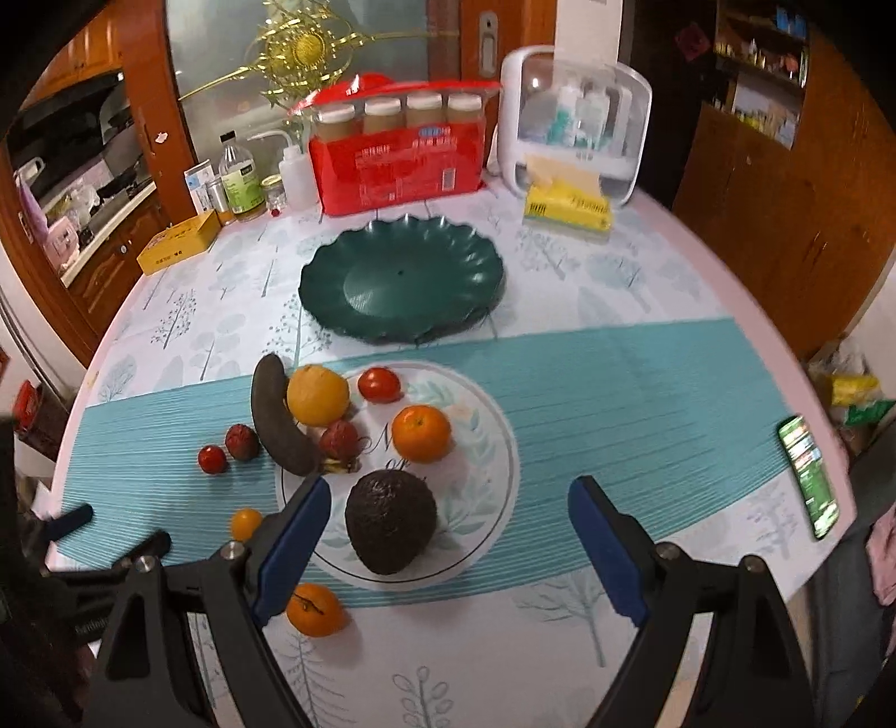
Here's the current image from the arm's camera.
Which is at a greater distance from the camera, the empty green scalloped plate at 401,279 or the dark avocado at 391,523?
the empty green scalloped plate
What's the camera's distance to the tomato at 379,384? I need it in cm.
approx. 28 cm
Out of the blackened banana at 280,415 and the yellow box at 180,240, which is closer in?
the blackened banana
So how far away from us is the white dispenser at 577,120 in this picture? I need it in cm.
approx. 46 cm
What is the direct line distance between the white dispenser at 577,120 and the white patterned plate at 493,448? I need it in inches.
approx. 24 in
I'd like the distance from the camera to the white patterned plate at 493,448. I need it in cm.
approx. 28 cm
